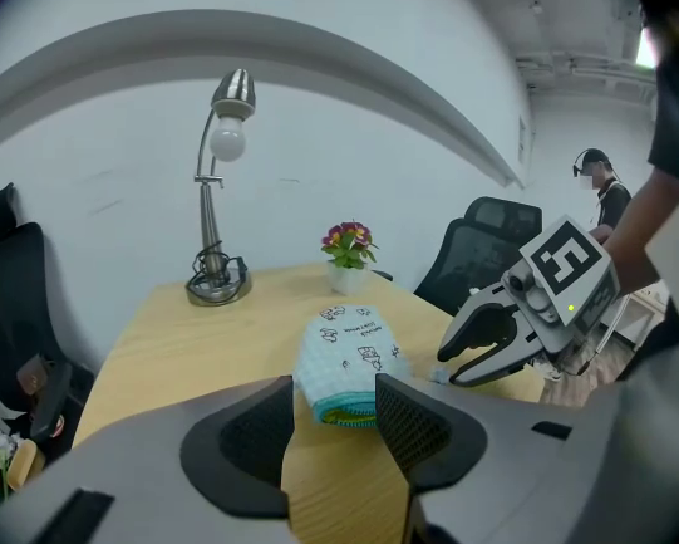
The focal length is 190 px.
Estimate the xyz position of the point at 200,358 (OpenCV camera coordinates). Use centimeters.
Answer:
(-19.4, 11.9, 21.2)

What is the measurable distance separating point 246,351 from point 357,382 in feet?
0.589

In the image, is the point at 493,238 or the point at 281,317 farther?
the point at 493,238

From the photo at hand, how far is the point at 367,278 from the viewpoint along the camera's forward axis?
0.517 meters

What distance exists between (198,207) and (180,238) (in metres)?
0.117

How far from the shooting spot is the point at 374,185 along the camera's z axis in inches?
33.24

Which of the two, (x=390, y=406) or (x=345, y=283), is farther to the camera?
(x=345, y=283)

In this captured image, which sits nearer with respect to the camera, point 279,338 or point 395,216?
point 279,338

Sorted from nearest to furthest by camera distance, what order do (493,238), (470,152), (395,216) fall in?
(493,238) → (395,216) → (470,152)

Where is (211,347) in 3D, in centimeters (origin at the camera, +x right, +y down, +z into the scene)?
(-18.9, 11.0, 23.5)

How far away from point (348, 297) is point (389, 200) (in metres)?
0.712

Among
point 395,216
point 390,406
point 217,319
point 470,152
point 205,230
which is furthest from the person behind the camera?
point 470,152

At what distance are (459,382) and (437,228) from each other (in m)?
1.307

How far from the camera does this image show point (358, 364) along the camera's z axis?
161mm

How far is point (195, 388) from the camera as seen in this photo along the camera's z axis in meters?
0.167

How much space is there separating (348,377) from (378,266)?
94.3 centimetres

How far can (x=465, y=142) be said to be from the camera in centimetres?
111.3

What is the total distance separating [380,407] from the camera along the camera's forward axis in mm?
86

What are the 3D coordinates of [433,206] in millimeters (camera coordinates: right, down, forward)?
(619, -434, 1150)

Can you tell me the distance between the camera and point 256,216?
625mm

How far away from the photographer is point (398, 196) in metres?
0.951

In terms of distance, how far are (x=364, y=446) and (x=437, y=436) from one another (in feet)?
0.446

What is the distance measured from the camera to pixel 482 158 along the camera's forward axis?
4.366 ft
